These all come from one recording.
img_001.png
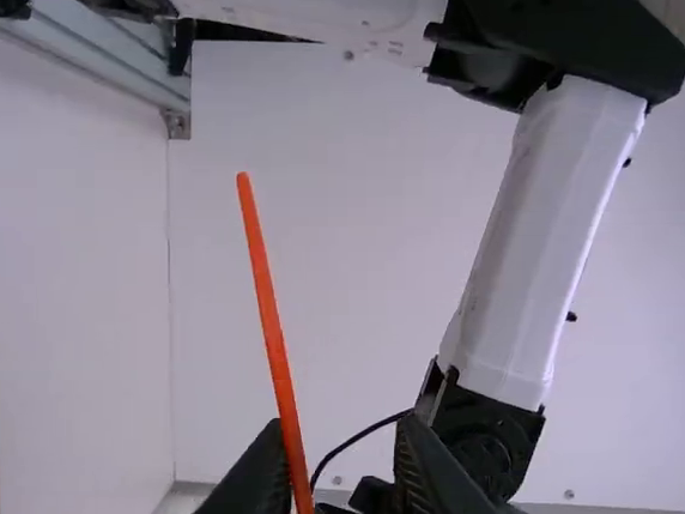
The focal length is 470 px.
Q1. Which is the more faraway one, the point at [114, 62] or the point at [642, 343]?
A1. The point at [642, 343].

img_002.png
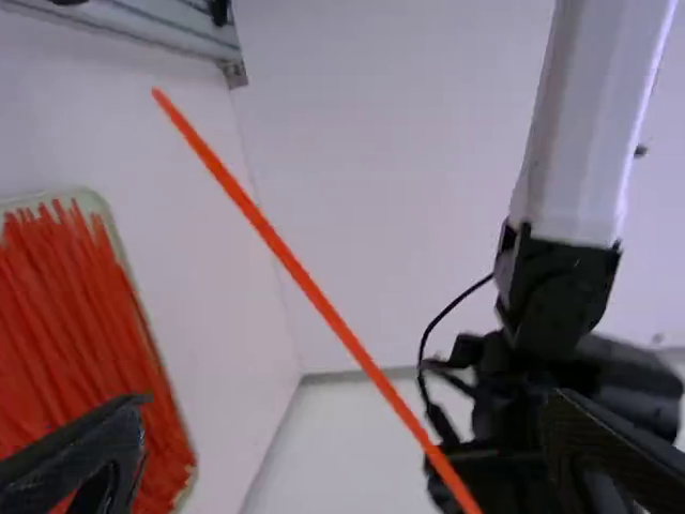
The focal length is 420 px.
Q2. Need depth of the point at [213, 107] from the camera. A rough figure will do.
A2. 70 centimetres.

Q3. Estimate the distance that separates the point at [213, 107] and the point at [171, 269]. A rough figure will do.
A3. 31 centimetres.

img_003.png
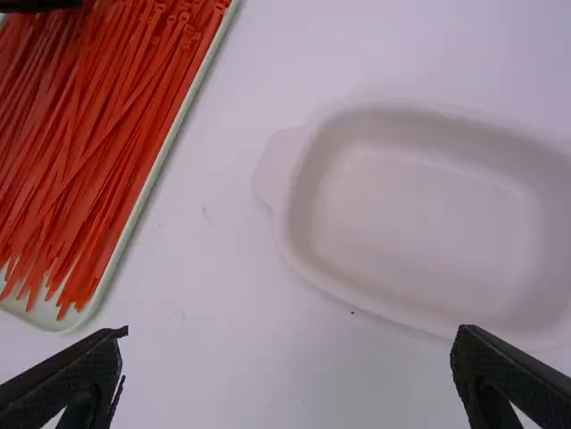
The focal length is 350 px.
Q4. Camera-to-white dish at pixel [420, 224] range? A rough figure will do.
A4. 26 centimetres.

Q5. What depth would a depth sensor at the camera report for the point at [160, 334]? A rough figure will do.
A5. 27 centimetres.

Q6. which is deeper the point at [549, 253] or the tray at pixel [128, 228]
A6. The tray at pixel [128, 228].

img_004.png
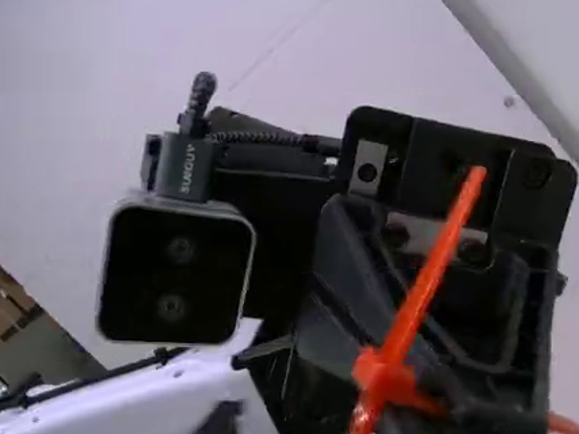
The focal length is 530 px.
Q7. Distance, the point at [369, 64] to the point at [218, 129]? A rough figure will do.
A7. 63 centimetres.

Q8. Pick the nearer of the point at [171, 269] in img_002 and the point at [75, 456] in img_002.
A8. The point at [75, 456] in img_002.

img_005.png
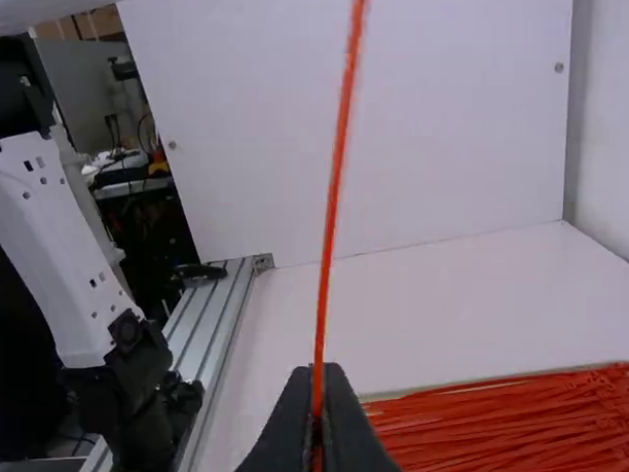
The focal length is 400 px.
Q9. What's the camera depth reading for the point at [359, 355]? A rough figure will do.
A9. 58 centimetres.

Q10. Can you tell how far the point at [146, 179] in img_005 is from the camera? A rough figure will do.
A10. 166 centimetres.

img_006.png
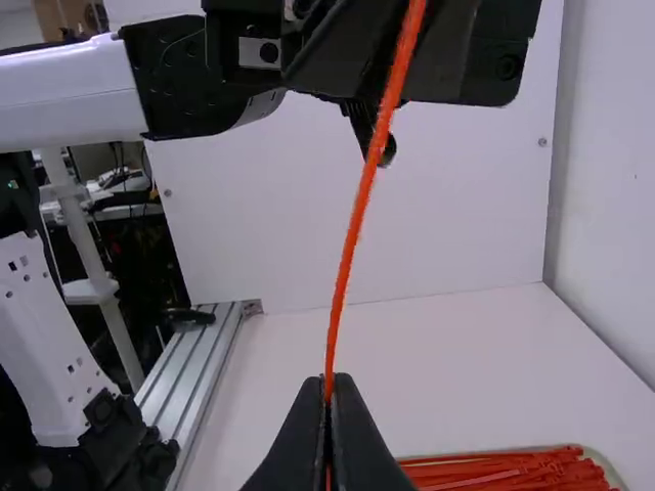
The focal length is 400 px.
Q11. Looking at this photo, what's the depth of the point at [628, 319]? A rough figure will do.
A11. 64 centimetres.

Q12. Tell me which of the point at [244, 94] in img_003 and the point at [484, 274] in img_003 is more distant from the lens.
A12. The point at [244, 94] in img_003.

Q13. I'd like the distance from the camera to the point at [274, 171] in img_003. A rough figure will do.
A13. 24 centimetres.

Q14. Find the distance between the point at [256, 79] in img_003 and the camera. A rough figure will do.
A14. 32 centimetres.

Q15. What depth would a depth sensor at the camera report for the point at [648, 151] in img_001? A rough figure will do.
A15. 76 centimetres.

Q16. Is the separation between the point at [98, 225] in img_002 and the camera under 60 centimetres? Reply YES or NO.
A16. YES.

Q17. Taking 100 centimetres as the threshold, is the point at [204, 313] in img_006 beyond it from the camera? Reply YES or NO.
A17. NO.

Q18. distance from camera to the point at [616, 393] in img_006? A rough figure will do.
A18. 57 centimetres.

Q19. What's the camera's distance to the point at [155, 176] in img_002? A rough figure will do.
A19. 53 centimetres.

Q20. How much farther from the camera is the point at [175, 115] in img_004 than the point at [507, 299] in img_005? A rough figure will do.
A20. 19 centimetres.

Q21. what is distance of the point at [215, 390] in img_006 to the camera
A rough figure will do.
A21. 67 centimetres.

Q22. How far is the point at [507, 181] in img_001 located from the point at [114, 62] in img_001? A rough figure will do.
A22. 49 centimetres.

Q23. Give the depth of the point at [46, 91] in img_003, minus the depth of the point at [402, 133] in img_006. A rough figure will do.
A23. -41 centimetres.

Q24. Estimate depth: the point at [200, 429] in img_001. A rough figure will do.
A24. 84 centimetres.

